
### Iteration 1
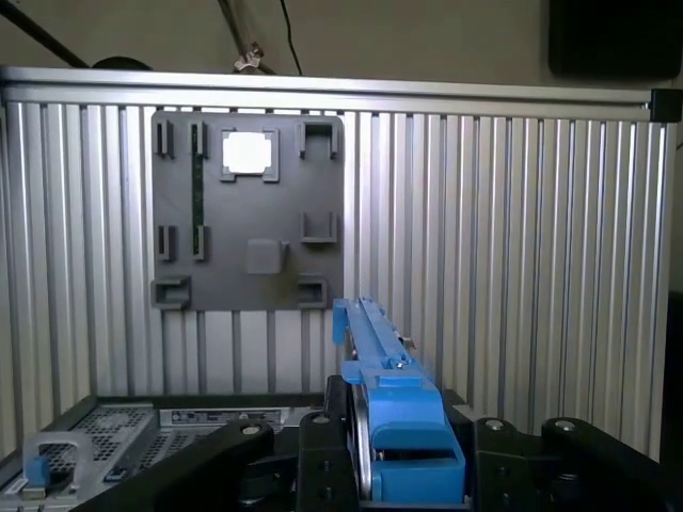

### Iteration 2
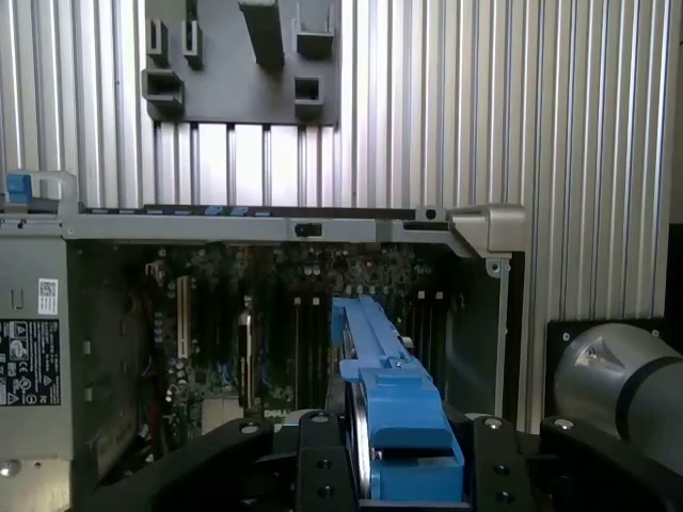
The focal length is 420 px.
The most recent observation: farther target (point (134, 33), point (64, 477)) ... point (134, 33)
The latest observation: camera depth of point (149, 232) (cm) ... 30.0
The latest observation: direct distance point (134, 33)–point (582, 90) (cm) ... 52.1
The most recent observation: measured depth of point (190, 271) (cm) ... 45.3
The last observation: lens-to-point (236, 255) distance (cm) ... 45.8
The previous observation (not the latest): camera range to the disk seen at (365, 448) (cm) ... 11.3
